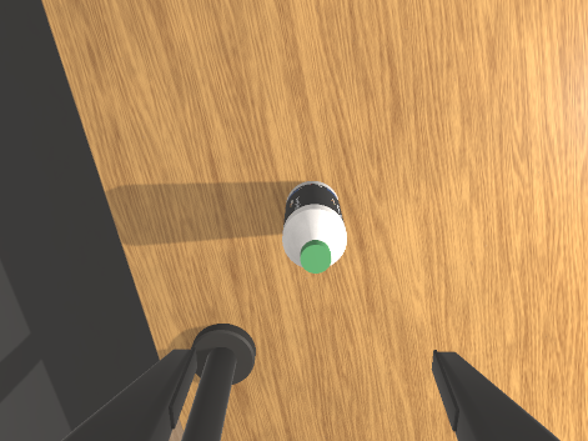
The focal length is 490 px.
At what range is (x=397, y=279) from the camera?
65.8cm

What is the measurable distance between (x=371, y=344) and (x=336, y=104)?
13.33 inches

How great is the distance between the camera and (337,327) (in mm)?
684

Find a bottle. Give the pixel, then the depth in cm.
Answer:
(313, 226), 49.1 cm

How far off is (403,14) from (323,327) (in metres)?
0.42

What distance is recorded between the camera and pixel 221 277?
0.66 m

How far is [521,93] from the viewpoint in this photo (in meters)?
0.57

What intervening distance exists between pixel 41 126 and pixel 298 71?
64.9 centimetres

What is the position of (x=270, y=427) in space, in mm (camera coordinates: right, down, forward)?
(-34, 310, 741)

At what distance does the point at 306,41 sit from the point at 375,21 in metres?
0.08

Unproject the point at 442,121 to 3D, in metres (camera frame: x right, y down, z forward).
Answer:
(0.183, -0.121, 0.588)

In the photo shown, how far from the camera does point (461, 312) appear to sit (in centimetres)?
67.4

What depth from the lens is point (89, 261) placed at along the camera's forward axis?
1.07 meters

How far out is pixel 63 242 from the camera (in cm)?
98.6

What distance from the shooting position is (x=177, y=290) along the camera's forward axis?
2.196 feet
